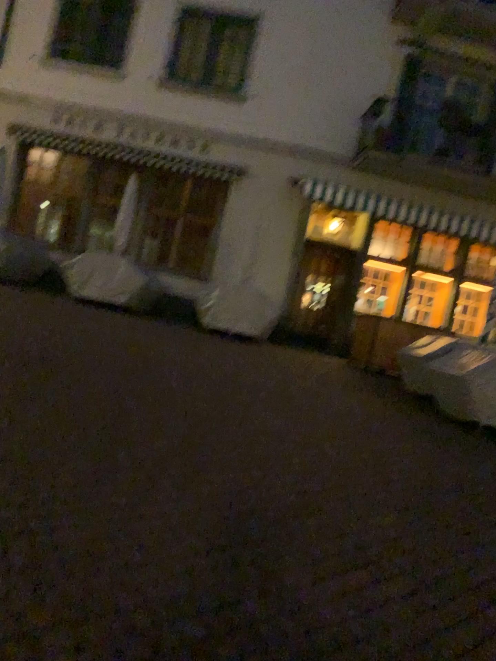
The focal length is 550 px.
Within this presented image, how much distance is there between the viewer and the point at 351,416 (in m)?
4.91

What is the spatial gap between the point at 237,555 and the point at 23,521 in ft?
3.01

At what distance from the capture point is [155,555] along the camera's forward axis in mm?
2285

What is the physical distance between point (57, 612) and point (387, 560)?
1.63m

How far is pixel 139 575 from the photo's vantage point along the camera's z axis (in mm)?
2137

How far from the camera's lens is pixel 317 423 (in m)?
4.52

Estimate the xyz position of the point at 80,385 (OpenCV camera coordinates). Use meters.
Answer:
(-1.18, 0.44, 3.90)

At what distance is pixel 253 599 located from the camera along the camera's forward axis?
6.91 feet

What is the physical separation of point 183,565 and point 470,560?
4.99ft

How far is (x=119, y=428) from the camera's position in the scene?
3436 millimetres

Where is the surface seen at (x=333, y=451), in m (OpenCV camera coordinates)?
(0.62, 0.92, 3.95)

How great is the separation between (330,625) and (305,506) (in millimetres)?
1037

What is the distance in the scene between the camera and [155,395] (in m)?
4.17

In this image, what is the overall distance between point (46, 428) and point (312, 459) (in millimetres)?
1742

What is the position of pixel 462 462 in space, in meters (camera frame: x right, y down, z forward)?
(1.70, 1.09, 4.33)

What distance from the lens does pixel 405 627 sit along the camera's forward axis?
7.21 ft

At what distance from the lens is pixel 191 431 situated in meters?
3.82
